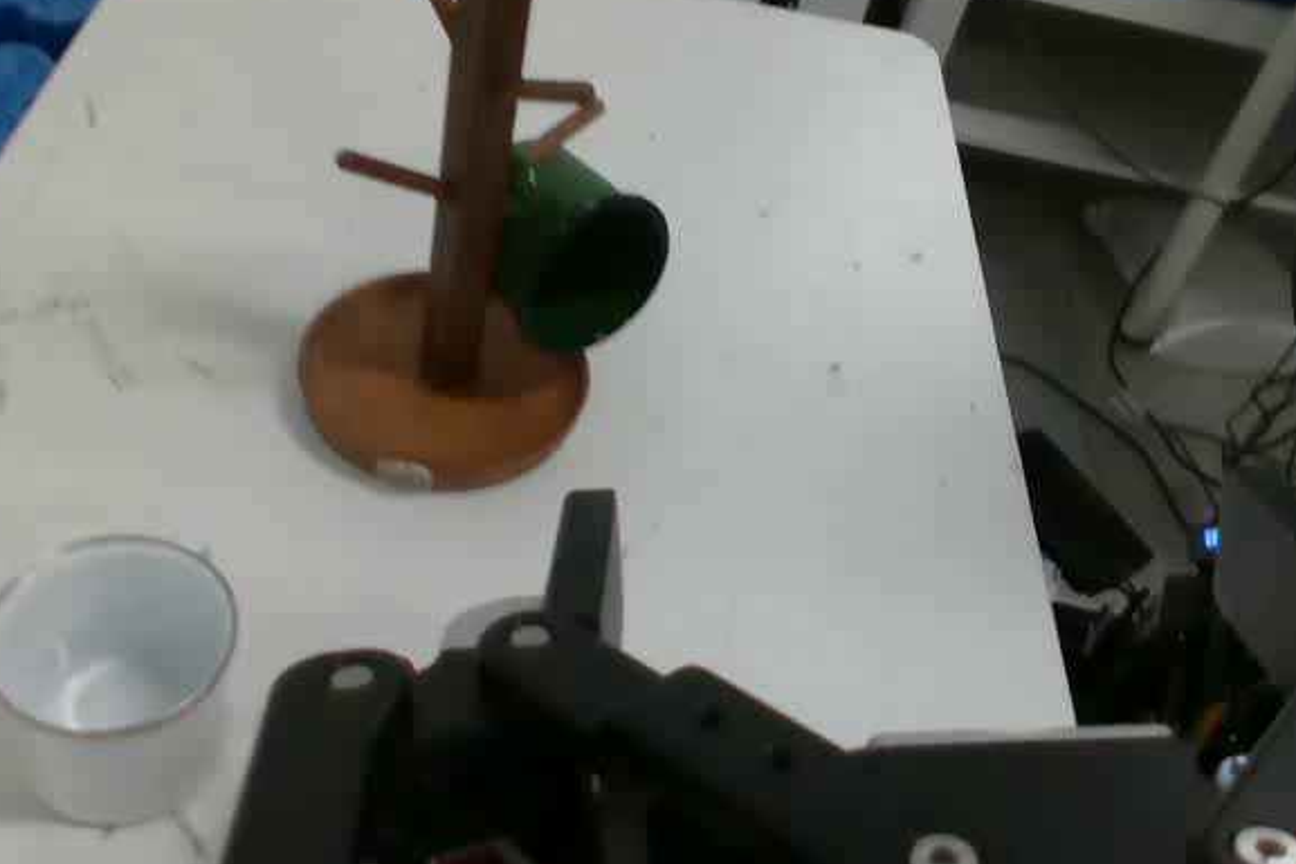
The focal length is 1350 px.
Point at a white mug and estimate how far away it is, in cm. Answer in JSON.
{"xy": [111, 640], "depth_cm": 53.3}
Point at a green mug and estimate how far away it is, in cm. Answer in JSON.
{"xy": [585, 243], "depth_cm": 65.5}
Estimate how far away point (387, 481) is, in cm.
66.2
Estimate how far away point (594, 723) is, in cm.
12.1
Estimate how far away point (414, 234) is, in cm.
80.3
